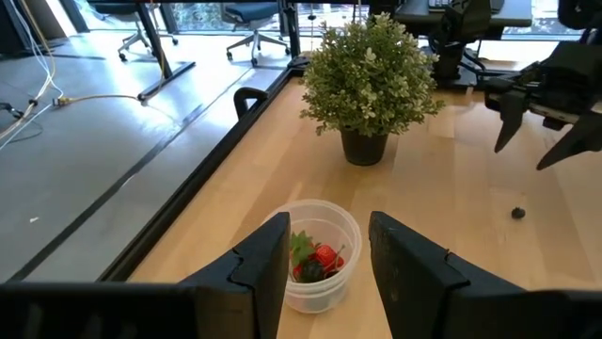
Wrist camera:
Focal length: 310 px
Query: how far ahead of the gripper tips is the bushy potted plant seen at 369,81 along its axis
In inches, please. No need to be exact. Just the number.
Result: 12
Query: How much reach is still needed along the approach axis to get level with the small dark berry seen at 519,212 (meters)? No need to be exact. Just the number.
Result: 0.26
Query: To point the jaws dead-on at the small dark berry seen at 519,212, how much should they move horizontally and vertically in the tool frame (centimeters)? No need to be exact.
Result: 27 right / 13 down
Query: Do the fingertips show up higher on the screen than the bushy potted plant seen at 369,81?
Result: no
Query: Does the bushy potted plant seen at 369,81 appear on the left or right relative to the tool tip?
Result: right
